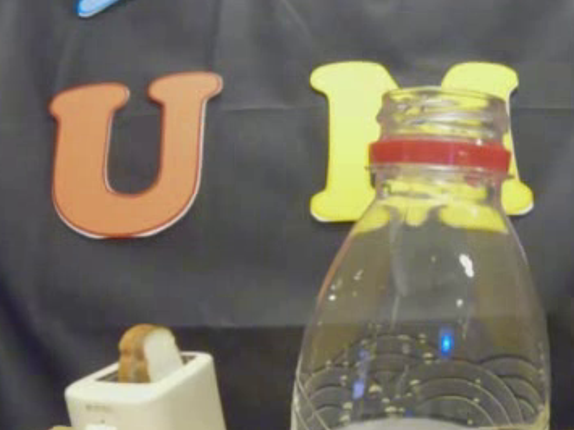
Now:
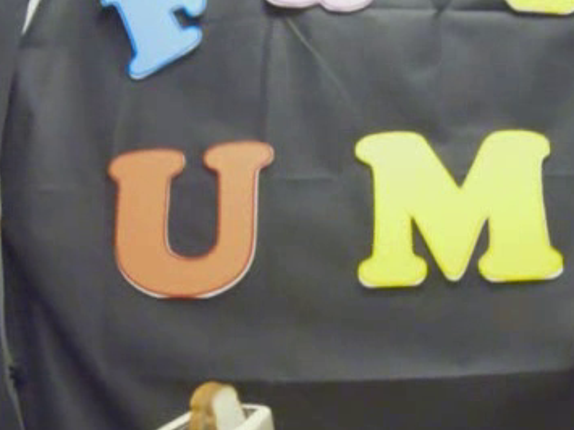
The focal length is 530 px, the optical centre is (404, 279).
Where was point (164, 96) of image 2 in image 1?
[111, 31]
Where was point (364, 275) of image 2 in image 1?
[317, 209]
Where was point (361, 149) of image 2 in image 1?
[317, 78]
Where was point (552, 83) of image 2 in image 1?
[521, 18]
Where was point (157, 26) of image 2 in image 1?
out of view
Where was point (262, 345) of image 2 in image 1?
[204, 286]
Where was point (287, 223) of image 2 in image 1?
[234, 156]
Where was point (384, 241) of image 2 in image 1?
[339, 173]
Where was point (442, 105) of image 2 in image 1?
[404, 37]
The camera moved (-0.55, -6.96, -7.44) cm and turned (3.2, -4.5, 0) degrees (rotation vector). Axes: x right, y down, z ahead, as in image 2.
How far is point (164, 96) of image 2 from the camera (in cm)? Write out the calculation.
In image 1: (111, 31)
Lens distortion: too large to triangulate
Estimated depth: about 92.3 cm
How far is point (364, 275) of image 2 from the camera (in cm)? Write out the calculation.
In image 1: (317, 209)
Lens distortion: too large to triangulate
Estimated depth: about 88.1 cm
